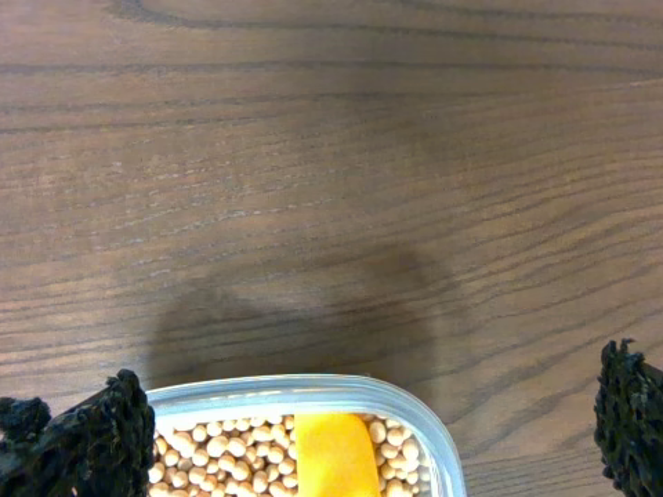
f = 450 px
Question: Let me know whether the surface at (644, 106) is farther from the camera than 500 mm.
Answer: No

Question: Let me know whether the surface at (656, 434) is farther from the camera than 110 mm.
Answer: No

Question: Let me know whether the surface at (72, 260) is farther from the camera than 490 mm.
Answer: No

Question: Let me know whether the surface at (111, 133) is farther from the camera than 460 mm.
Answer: No

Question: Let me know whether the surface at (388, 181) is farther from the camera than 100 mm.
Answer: Yes

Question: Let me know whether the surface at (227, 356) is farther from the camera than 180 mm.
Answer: Yes

